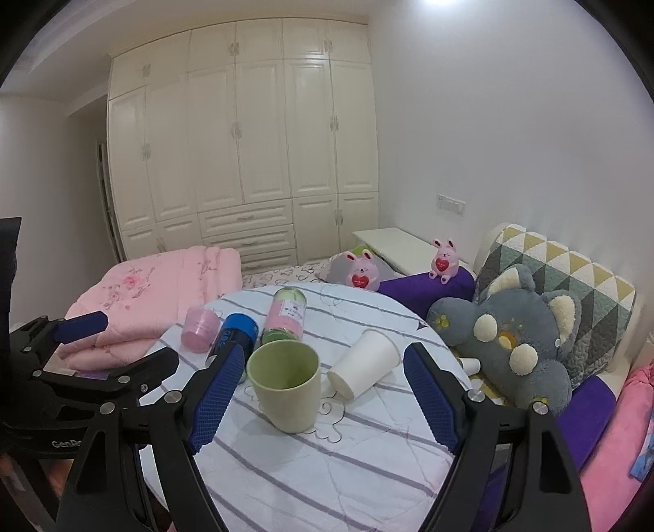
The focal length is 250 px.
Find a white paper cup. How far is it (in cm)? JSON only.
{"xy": [373, 355], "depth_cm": 31.8}
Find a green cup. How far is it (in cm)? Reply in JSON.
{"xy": [285, 368], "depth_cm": 29.6}
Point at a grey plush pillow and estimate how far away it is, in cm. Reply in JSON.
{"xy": [337, 274], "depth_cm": 143.9}
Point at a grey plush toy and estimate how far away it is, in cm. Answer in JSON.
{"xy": [521, 333], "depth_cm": 56.5}
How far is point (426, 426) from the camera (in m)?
0.26
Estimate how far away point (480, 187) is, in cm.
104.4
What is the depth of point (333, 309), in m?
0.52
